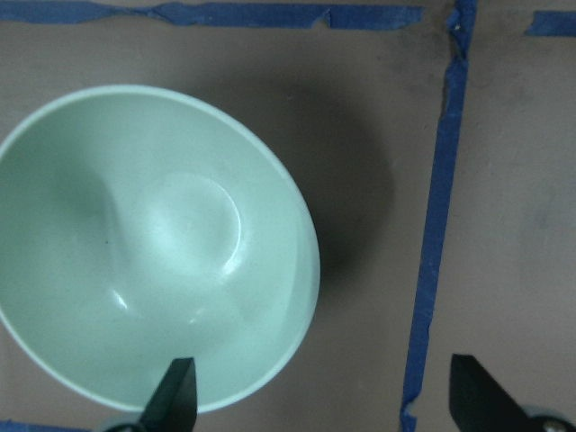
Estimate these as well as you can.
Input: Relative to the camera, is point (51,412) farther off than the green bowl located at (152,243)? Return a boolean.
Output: True
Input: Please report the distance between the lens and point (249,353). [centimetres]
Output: 18.4 centimetres
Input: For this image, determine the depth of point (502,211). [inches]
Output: 7.7 inches
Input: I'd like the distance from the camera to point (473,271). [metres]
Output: 0.206 metres
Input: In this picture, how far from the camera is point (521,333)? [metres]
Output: 0.213 metres
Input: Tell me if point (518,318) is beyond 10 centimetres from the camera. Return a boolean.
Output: True
